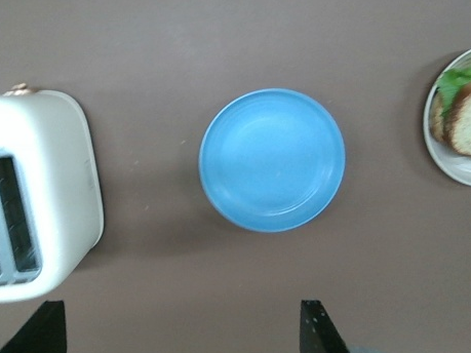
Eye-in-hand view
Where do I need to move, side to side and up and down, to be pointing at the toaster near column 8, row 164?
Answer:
Left 204 millimeters, up 33 millimeters.
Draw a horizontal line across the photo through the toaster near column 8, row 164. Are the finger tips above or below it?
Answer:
Below.
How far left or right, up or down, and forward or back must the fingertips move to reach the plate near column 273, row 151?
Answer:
Right 99 millimeters, up 37 millimeters, forward 400 millimeters.
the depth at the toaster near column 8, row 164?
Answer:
422 millimeters.
